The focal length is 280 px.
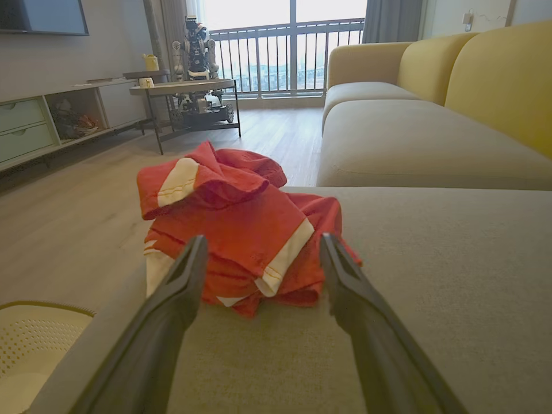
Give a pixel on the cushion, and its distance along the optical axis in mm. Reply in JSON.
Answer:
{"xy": [506, 261], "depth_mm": 296}

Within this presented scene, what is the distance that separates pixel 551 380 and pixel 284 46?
422.6 centimetres

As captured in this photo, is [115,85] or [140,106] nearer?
[115,85]

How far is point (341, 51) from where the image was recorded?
2.72 meters

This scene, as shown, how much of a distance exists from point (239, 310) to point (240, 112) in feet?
12.08

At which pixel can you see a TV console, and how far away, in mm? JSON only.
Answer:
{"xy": [2, 127], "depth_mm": 1486}

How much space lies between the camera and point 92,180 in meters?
1.68

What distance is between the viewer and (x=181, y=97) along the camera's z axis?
9.686 ft

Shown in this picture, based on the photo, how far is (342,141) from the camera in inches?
34.42

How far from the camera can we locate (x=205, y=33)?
3303 millimetres

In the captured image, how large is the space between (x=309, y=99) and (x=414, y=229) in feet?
12.46

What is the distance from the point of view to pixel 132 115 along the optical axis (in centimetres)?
256.1

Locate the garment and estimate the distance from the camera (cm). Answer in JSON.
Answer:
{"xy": [238, 224], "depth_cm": 25.2}

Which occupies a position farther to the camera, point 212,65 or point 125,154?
point 212,65

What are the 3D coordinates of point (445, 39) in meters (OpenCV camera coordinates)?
(0.977, -0.963, 1.662)

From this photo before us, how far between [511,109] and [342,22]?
322.5cm

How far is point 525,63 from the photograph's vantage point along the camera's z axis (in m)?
0.91

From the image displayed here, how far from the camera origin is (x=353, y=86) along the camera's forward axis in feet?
7.38

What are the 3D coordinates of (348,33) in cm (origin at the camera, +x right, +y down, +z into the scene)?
(89.8, -215.5, 357.0)

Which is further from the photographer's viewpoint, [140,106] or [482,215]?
[140,106]

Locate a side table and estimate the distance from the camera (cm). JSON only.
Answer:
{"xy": [192, 86], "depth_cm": 204.9}
